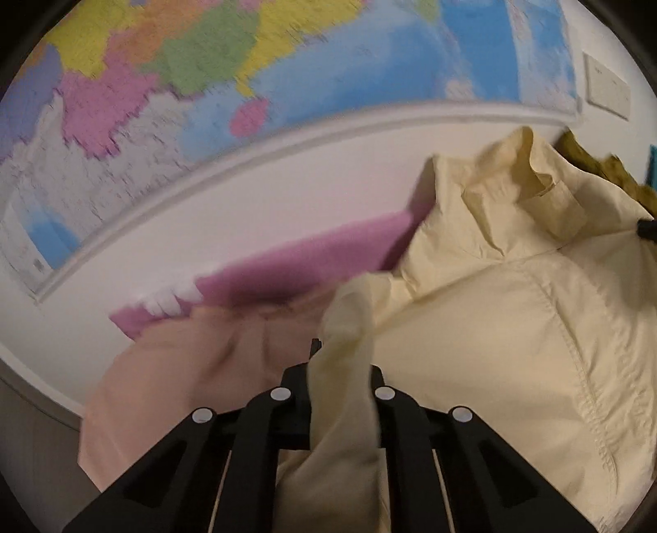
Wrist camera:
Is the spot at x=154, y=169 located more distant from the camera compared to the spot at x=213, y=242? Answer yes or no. No.
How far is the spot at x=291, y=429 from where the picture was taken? 71 millimetres.
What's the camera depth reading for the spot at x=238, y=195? 217 millimetres.
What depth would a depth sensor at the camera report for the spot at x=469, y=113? 183 millimetres.
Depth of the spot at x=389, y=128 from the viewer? 193 millimetres.
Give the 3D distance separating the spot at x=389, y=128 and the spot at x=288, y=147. 93 millimetres.
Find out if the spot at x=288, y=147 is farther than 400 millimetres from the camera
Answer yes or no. No.
